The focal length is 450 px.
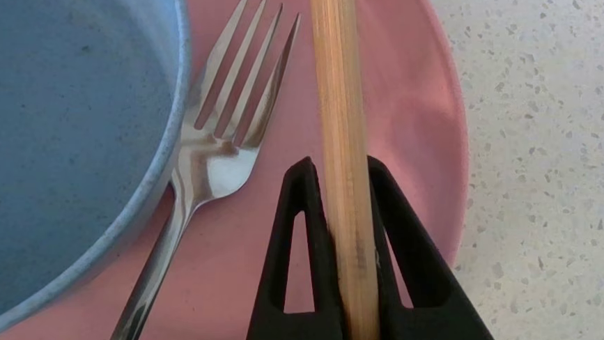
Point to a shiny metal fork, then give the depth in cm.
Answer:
(221, 153), 14.9 cm

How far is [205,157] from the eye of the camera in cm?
14.7

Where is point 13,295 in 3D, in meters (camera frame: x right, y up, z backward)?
(-0.078, -0.034, -0.121)

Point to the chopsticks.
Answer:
(338,77)

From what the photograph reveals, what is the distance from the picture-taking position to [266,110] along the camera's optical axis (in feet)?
0.514

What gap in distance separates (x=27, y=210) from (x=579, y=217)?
19.8 cm

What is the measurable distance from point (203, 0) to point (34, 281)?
0.343 feet

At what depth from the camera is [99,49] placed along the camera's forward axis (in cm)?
14.2

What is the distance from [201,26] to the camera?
0.519ft

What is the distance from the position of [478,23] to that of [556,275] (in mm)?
108

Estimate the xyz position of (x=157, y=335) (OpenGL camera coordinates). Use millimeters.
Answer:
(-45, -51, -136)

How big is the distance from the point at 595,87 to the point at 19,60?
0.223m

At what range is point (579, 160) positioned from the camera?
0.189 metres

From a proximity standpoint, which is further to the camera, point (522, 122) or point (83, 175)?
point (522, 122)

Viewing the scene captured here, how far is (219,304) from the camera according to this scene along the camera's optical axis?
0.142 meters

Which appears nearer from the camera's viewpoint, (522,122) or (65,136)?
(65,136)

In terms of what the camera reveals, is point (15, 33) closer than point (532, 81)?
Yes

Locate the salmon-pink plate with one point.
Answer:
(414, 77)

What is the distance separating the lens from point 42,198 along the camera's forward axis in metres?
0.131

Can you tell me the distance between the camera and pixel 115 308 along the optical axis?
5.32 inches
